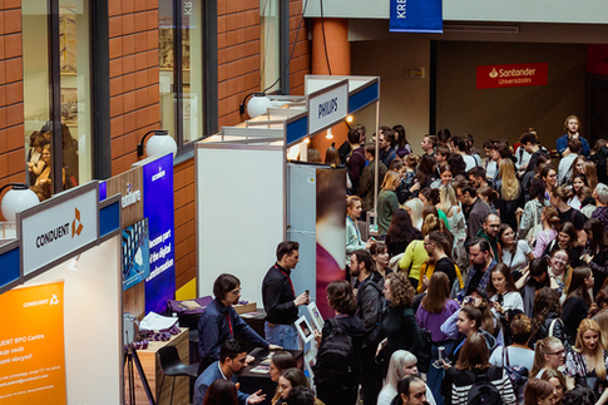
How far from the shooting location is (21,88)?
10780 mm

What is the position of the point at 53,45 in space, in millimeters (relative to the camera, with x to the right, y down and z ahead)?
(-2286, -1433, 11553)

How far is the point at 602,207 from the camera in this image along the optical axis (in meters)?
11.9

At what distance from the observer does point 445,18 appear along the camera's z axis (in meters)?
18.4

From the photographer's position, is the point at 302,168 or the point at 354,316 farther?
the point at 302,168

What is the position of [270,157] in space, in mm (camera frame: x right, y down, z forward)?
(-310, -418, 11575)

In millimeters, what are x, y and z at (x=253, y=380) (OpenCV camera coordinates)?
(-389, 1391, 9802)

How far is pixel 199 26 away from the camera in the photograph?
1494 cm

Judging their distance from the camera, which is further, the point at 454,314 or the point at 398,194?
the point at 398,194

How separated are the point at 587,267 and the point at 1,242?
4353 millimetres

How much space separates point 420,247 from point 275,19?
23.9 ft

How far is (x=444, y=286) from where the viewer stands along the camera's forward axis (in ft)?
31.3

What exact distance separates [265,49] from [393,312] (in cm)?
864

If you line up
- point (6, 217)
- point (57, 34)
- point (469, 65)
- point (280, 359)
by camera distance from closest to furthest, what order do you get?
1. point (280, 359)
2. point (6, 217)
3. point (57, 34)
4. point (469, 65)

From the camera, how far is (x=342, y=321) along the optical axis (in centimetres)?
943

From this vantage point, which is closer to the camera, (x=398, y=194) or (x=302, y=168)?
(x=302, y=168)

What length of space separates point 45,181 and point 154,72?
2.48 metres

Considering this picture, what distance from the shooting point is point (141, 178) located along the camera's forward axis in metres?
10.9

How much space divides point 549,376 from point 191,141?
317 inches

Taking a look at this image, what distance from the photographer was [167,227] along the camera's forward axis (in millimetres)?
11535

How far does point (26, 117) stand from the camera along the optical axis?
11176 mm

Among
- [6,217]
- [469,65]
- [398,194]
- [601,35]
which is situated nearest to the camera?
[6,217]

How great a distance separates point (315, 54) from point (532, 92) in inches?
306
